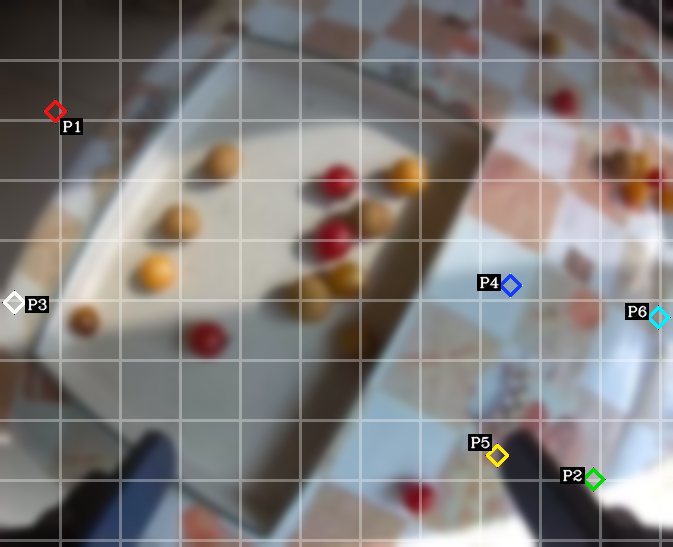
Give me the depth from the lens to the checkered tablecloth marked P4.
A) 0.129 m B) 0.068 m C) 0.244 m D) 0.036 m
C) 0.244 m

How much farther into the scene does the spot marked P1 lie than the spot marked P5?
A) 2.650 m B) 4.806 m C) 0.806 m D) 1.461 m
C) 0.806 m

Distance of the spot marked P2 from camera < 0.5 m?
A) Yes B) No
A) Yes

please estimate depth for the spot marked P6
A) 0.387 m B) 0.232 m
B) 0.232 m

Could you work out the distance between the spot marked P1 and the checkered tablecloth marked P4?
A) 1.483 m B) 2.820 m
A) 1.483 m

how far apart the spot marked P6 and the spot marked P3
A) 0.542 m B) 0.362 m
A) 0.542 m

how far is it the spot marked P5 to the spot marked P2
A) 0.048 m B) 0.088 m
B) 0.088 m

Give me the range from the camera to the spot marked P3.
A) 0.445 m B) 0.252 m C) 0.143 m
B) 0.252 m

